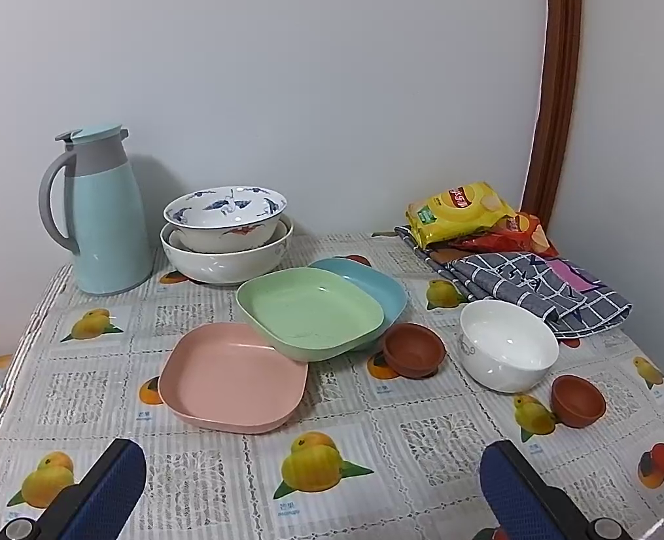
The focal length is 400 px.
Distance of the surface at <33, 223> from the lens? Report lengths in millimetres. Around 558 mm.
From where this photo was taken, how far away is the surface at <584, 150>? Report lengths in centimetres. The surface at <584, 150> sits about 70.5 cm away.
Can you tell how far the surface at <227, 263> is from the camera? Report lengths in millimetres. 500 mm or so.
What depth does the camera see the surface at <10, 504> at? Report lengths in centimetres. I'd say 21.9 cm.
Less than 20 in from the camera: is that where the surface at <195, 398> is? Yes
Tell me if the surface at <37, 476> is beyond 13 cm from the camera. Yes
